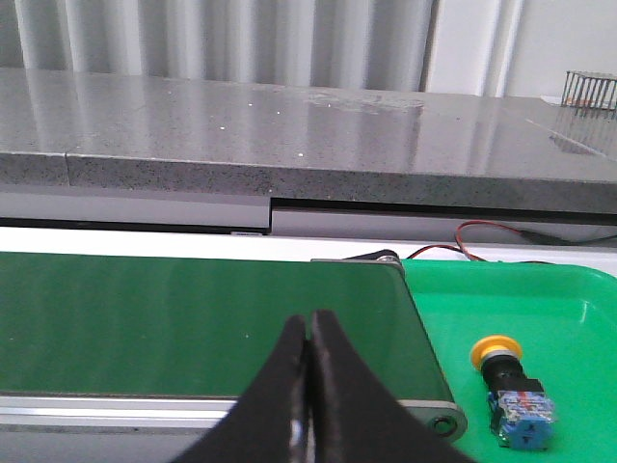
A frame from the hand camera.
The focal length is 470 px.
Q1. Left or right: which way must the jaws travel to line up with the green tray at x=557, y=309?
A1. right

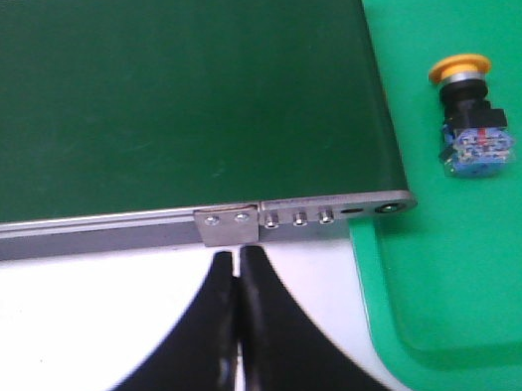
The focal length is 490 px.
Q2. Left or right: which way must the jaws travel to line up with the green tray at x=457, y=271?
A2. right

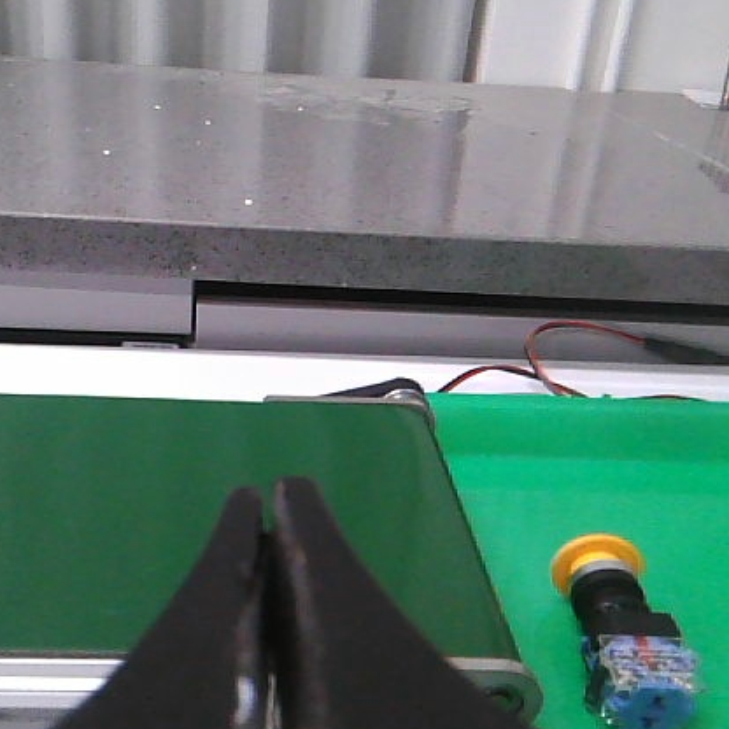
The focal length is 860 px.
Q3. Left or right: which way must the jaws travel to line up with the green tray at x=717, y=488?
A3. right

